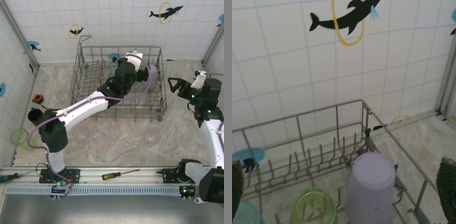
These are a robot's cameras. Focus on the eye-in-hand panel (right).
Depth aside, aligning with the green cup seen at (x=314, y=208) needs a move of 3.7cm to the left and 20.7cm down.
The lateral and vertical move bringing the gripper in line with the lavender cup seen at (x=372, y=188) is 4.5cm to the right and 15.8cm down.
The approach-axis offset between the TCP and the lavender cup seen at (x=372, y=188) is 11.9cm.
Looking down the gripper's axis, the fingertips are behind the green cup seen at (x=314, y=208) by 12.2cm.
